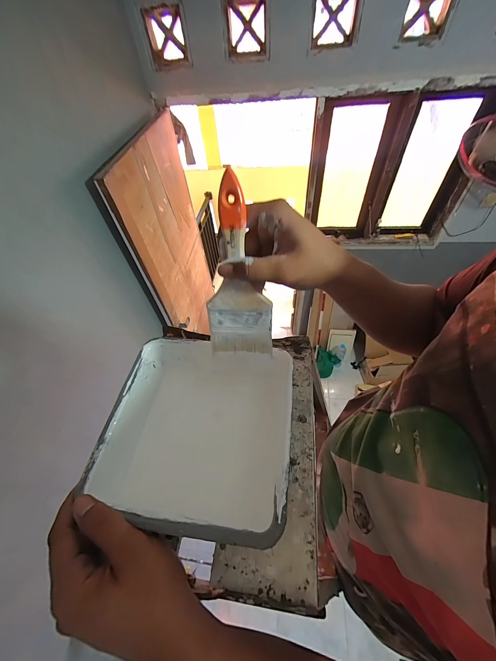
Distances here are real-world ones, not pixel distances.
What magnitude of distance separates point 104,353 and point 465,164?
190.0 cm

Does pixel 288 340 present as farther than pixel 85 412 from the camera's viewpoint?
No

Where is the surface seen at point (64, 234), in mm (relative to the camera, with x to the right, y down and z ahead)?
(-793, -414, 1110)

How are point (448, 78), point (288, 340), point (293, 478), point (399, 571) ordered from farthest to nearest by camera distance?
1. point (448, 78)
2. point (288, 340)
3. point (293, 478)
4. point (399, 571)

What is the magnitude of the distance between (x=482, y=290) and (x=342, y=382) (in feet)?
7.694

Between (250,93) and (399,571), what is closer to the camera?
(399,571)

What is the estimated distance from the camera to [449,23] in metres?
0.959

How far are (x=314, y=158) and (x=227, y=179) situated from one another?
1.480m

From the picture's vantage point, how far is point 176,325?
150.6 cm

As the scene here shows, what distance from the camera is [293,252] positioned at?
0.799 ft

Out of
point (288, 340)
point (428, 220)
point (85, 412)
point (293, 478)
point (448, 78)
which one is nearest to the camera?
point (293, 478)

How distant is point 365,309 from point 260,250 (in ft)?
0.562

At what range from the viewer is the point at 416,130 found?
52.23 inches

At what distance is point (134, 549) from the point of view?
0.213m

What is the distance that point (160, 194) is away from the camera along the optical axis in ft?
4.214

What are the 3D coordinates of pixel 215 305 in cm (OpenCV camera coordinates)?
(-3.6, -2.7, 28.5)

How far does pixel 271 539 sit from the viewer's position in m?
0.216

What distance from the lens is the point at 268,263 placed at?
0.801 feet

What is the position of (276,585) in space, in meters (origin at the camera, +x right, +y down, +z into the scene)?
(0.027, 0.245, 0.247)

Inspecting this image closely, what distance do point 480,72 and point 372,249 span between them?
88.4 centimetres

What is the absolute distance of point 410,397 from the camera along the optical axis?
0.852 ft

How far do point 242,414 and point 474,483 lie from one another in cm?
27.5

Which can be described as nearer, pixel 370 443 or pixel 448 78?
pixel 370 443
